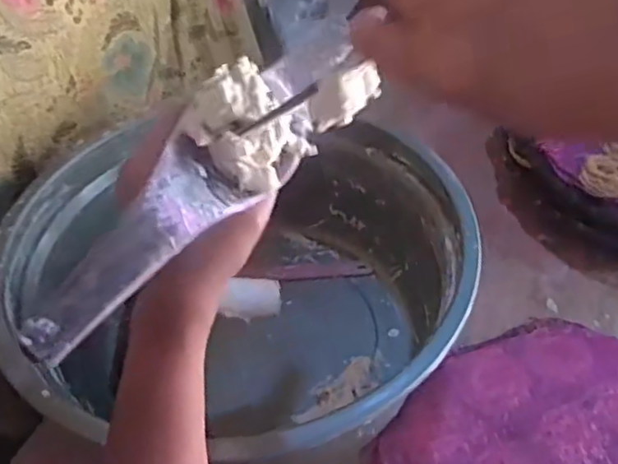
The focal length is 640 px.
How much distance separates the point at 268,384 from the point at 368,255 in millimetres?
200

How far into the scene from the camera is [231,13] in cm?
95.7

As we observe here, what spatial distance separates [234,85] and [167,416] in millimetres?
199

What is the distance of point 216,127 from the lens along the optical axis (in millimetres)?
364

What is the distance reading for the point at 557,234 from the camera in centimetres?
79.2

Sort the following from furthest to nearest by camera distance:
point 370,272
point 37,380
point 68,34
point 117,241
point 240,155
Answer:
1. point 370,272
2. point 68,34
3. point 37,380
4. point 240,155
5. point 117,241

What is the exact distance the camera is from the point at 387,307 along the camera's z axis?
728 millimetres

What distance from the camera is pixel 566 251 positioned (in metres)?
0.783

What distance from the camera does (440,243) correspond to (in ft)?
2.060

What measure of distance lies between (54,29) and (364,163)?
0.325m

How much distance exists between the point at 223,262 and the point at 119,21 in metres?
0.459

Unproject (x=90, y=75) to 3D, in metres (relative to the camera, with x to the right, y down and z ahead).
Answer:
(-0.228, -0.164, 0.737)

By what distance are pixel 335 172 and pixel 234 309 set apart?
268 millimetres

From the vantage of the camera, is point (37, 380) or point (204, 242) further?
point (37, 380)

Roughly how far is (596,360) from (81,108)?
24.26 inches

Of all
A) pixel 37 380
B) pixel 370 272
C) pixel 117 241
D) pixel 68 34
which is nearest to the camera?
pixel 117 241

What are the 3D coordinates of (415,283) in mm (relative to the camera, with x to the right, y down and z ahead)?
(122, 59, 718)

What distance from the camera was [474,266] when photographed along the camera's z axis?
54.3 centimetres

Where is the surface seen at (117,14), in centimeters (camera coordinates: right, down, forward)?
(-20.3, -23.2, 74.9)

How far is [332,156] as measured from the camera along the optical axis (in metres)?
0.749

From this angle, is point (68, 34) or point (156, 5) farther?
point (156, 5)

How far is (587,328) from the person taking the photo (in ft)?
2.273

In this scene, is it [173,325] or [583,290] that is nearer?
[173,325]
